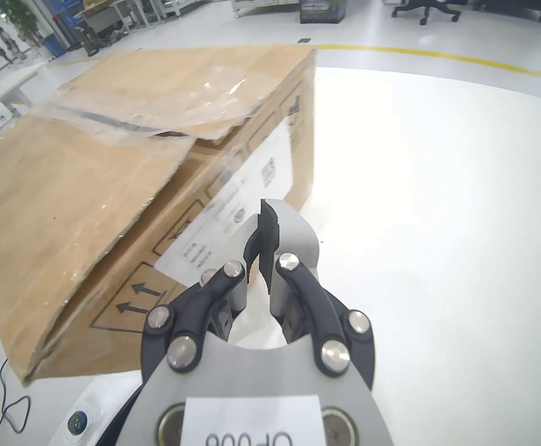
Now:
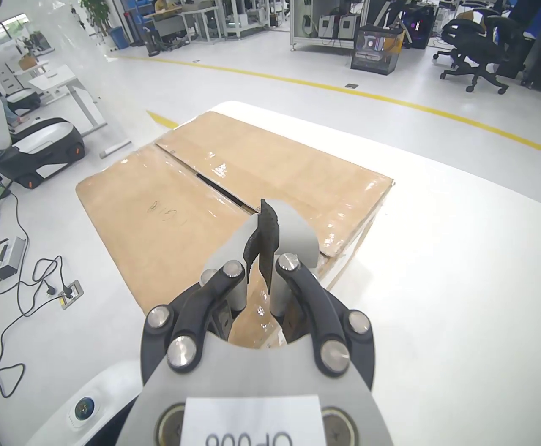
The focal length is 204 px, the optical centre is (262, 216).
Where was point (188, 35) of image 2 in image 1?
[125, 25]
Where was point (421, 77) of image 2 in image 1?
[373, 19]
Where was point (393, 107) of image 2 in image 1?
[351, 53]
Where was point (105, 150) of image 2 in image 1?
hidden
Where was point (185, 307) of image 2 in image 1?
on the gripper
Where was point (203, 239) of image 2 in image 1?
[64, 170]
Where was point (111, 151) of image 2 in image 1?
hidden
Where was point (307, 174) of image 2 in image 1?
[205, 67]
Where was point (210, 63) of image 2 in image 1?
[153, 48]
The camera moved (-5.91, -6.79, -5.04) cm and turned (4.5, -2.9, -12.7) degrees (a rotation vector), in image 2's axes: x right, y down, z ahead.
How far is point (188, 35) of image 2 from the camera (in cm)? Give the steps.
Same point in image 1: (125, 25)
Lens distortion: too large to triangulate
Depth by eye: about 413.0 cm
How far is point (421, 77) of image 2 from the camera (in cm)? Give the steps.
Same point in image 1: (373, 19)
Lens distortion: too large to triangulate
Depth by eye: about 197.4 cm
